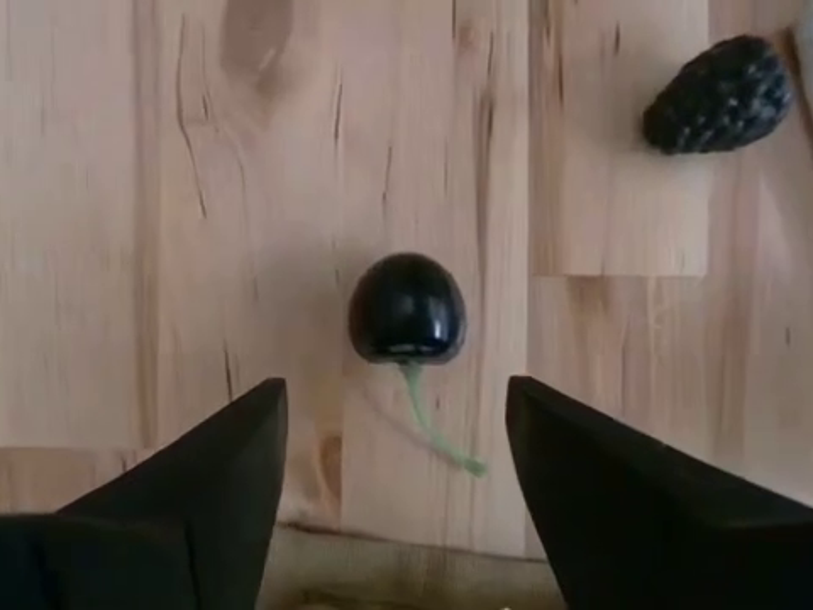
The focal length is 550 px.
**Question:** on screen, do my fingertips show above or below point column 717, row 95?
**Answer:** below

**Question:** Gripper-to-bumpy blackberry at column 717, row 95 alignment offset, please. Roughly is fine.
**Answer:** right 7 cm, up 6 cm

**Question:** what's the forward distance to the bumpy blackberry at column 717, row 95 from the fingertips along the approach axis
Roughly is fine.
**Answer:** 3 cm

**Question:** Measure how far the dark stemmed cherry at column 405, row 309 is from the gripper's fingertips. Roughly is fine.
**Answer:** 2 cm

